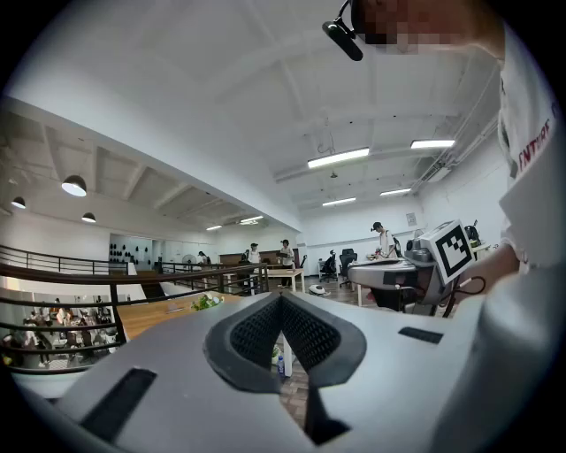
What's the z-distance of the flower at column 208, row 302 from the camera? About 60.0 cm.
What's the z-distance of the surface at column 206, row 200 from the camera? About 481.5 cm.
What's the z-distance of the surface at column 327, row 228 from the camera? About 568.9 cm.
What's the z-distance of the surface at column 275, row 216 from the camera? About 354.9 cm.
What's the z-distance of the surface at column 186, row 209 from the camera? About 524.7 cm.
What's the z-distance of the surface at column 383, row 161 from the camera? About 312.1 cm.
